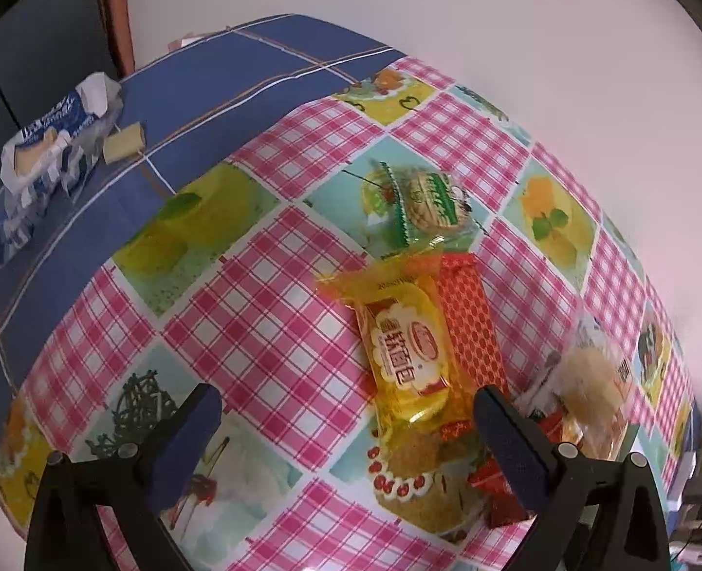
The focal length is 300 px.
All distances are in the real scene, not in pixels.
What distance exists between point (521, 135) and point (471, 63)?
11.7 cm

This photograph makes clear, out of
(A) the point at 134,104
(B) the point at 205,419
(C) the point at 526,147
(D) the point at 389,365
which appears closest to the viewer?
(B) the point at 205,419

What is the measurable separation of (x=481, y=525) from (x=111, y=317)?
0.289 m

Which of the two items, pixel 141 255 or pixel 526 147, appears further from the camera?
pixel 526 147

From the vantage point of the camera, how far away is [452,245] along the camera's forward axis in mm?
218

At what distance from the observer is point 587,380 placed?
0.431 ft

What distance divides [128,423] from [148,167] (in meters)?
0.192

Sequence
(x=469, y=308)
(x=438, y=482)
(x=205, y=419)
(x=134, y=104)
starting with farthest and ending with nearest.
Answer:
(x=134, y=104) → (x=469, y=308) → (x=438, y=482) → (x=205, y=419)

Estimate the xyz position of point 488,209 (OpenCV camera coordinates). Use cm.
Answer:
(12.2, -6.9, 24.1)

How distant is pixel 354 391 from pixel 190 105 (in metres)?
0.293

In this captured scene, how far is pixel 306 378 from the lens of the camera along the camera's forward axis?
163 mm

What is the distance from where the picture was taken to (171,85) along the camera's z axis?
0.763 feet

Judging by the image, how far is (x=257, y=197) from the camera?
19.8 centimetres

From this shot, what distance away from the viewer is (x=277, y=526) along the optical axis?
12.6cm

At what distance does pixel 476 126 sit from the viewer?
0.911 feet

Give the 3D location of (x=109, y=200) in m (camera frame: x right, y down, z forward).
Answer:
(-0.190, -0.071, 0.172)

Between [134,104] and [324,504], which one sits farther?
[134,104]

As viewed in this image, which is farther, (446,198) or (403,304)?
(446,198)

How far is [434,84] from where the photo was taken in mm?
293

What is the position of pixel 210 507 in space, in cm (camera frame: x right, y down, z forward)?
(-8.0, 12.6, 12.2)

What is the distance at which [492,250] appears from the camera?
8.88 inches

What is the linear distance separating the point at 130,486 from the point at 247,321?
4.93 inches

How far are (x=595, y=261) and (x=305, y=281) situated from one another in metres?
0.307
